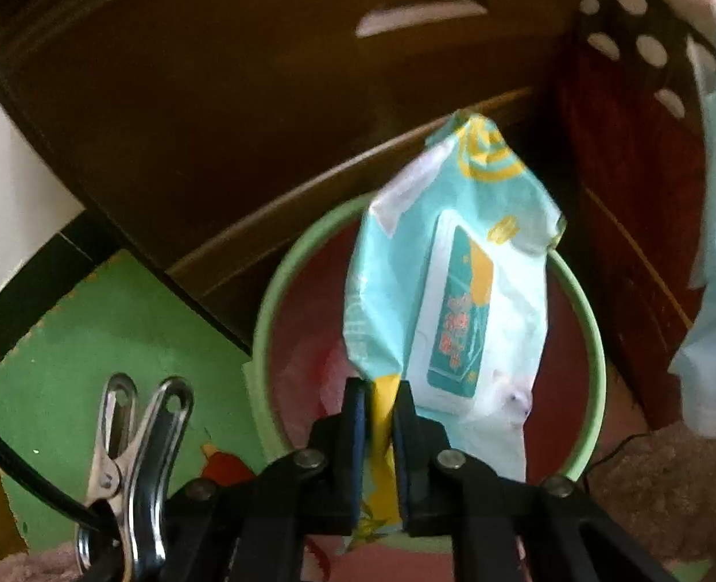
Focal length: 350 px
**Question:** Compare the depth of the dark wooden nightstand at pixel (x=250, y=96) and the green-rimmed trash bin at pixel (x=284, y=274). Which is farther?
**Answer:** the green-rimmed trash bin

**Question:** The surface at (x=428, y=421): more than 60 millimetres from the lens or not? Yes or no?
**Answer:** yes

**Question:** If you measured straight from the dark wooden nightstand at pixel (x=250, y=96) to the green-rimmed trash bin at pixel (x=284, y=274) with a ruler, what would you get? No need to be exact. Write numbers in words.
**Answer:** one hundred twenty millimetres

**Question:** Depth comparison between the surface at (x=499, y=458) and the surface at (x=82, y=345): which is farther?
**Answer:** the surface at (x=82, y=345)

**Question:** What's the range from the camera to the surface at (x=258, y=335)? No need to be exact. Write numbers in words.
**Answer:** two hundred eighteen millimetres

